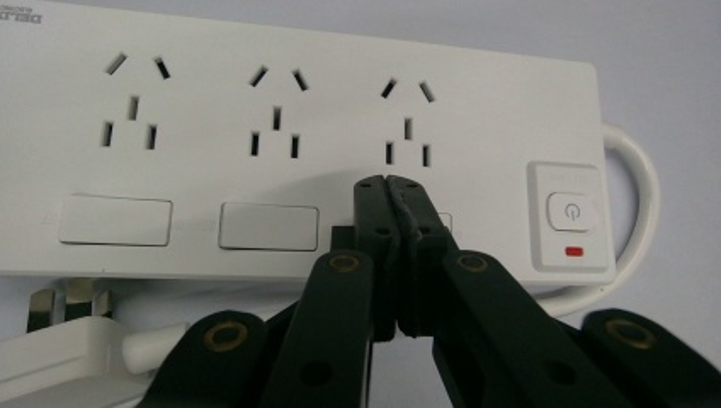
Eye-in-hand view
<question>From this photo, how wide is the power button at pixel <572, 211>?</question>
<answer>13 millimetres.</answer>
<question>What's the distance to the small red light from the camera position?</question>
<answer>125 millimetres.</answer>
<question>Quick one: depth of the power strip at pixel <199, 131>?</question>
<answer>115 millimetres.</answer>
